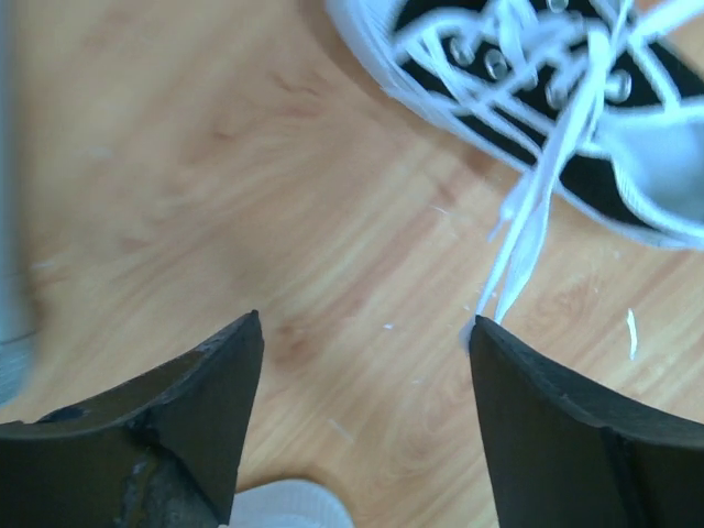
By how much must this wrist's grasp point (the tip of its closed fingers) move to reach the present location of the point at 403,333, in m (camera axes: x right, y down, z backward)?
(0.026, 0.022, -0.130)

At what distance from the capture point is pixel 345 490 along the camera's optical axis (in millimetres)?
296

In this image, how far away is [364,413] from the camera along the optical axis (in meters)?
0.287

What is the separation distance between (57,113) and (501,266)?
244 mm

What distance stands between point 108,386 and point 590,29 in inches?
11.27

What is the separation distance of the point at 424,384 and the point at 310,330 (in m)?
0.078

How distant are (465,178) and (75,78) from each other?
202 mm

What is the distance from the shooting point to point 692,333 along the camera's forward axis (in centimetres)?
30.6

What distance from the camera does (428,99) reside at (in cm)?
21.9

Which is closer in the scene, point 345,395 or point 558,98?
point 558,98

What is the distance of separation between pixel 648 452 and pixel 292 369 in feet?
0.769

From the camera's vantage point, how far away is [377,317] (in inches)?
10.83

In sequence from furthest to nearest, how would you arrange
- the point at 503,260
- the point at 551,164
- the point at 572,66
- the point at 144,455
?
the point at 503,260, the point at 551,164, the point at 572,66, the point at 144,455

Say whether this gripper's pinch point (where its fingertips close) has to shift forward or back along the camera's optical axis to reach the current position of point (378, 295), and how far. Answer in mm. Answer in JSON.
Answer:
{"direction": "forward", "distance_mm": 123}

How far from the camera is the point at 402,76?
0.216 m

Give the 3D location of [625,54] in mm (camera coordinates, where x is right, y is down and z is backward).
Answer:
(107, -82, -181)

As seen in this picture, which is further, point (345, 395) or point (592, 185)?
point (345, 395)

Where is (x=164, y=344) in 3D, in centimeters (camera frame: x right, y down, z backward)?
(-10.2, 4.4, -26.2)

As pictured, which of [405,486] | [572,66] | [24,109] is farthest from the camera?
[405,486]

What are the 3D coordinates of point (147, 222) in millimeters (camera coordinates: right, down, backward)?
(-104, -21, -248)

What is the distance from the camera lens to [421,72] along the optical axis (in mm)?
211

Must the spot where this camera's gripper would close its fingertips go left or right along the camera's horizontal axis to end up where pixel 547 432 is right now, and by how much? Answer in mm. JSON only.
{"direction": "right", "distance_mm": 31}

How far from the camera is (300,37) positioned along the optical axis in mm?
238

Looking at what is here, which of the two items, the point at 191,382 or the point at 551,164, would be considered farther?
the point at 551,164

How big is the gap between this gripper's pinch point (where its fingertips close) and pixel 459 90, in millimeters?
122

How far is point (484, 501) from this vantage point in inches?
12.29

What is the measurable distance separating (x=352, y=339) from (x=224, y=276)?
3.14 inches
